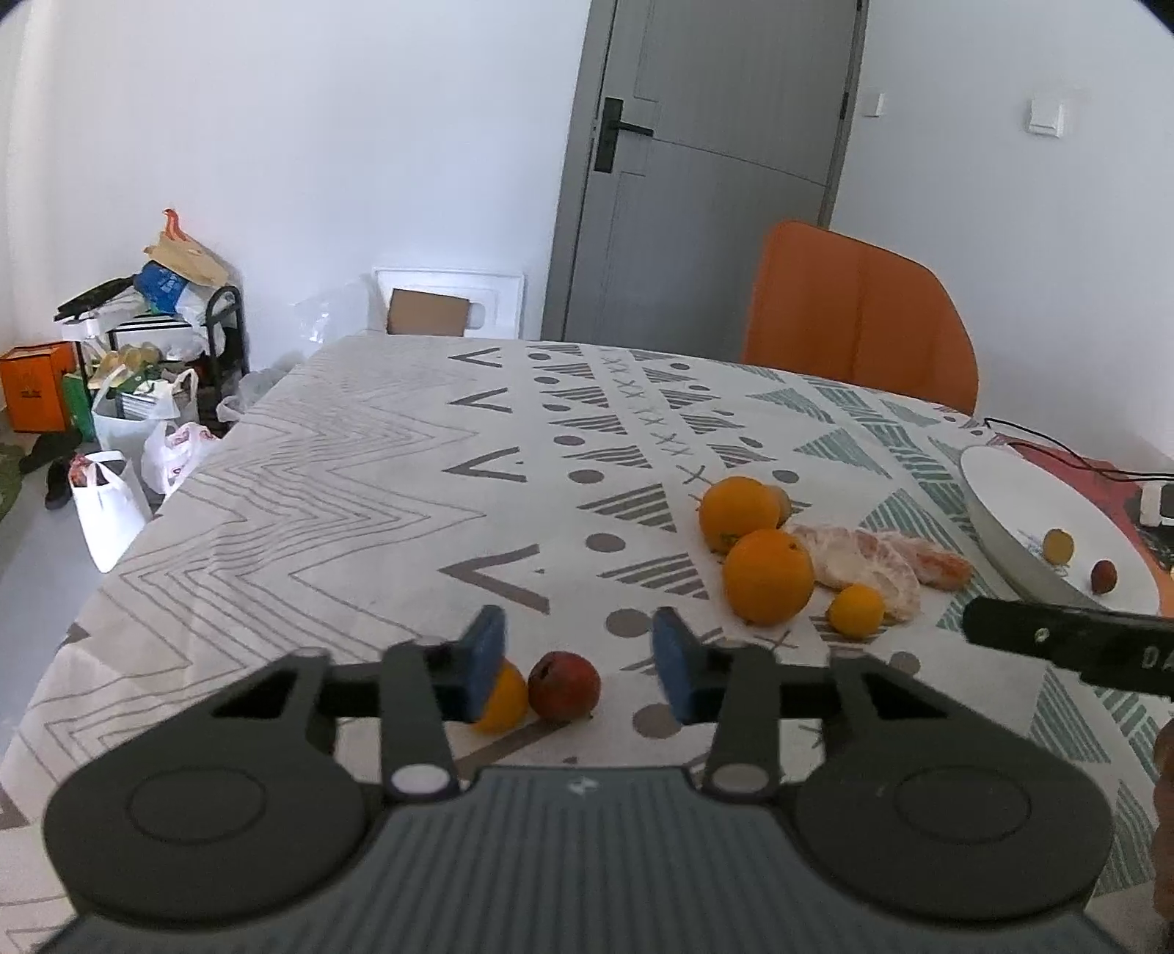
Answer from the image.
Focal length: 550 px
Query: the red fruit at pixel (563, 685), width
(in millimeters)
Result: Roughly 24 millimeters.
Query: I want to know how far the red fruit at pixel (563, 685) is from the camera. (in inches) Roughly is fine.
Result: Roughly 6 inches.
